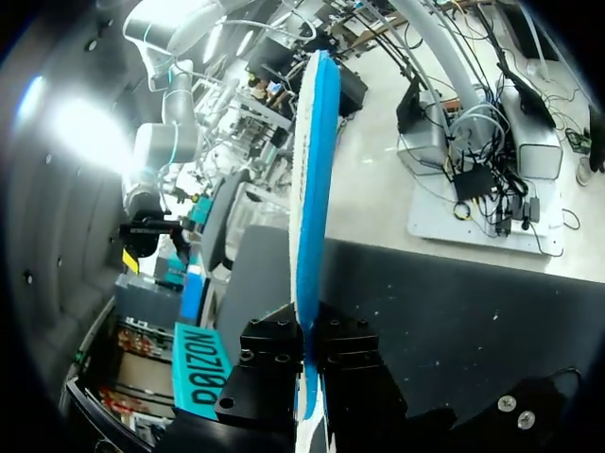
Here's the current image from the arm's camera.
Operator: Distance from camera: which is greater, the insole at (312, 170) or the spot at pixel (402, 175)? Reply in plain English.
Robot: Looks like the spot at pixel (402, 175).
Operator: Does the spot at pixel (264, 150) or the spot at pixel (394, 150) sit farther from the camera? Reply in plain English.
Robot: The spot at pixel (264, 150).
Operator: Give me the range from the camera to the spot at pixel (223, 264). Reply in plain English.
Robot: Roughly 1217 mm.
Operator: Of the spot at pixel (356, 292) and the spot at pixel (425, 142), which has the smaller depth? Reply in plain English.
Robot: The spot at pixel (356, 292) is closest.
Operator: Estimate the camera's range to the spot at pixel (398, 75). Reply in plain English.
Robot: Around 1371 mm.
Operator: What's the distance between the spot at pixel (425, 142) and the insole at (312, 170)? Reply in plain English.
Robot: 857 mm
